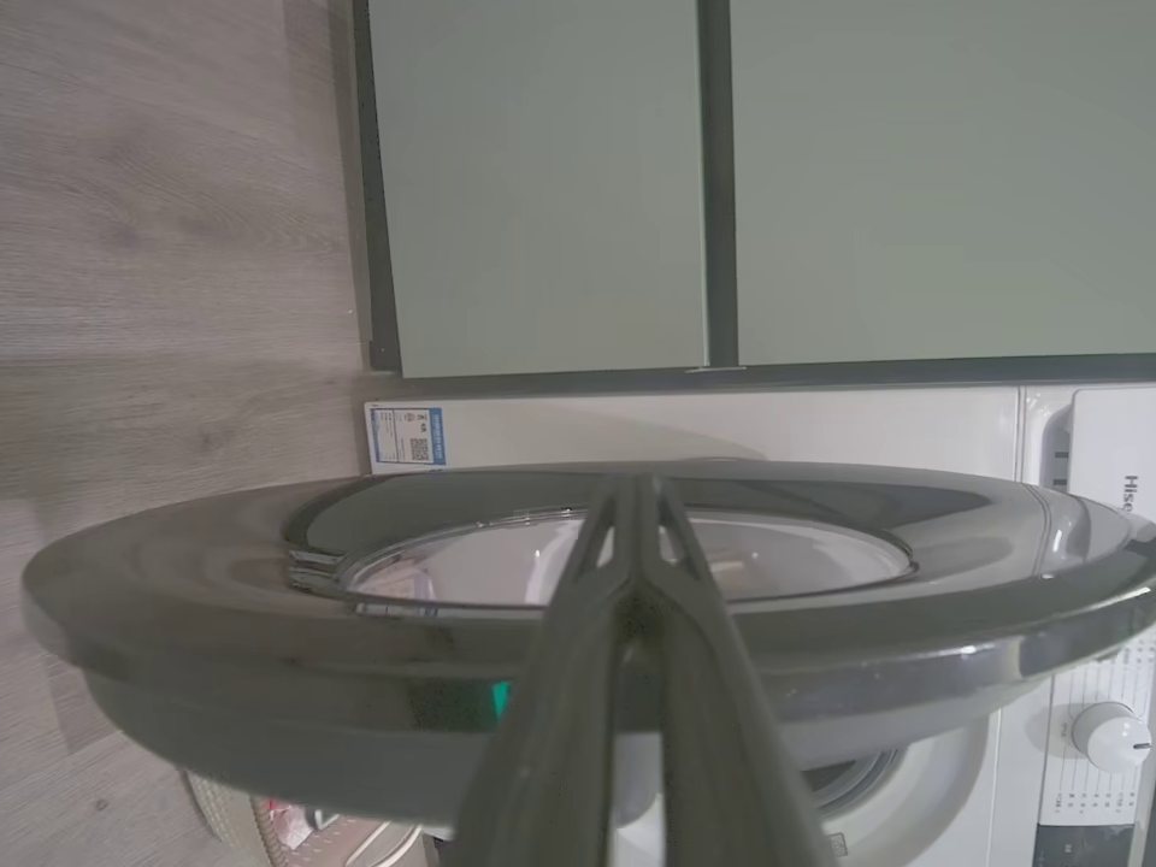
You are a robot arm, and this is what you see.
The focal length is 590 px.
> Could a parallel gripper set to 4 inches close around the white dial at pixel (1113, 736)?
Yes.
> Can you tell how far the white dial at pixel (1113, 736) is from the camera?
Around 49.3 centimeters.
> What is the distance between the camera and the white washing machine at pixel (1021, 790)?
Roughly 54.0 centimeters from the viewpoint.
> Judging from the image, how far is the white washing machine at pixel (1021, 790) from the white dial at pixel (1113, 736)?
Estimated: 10.1 centimeters.
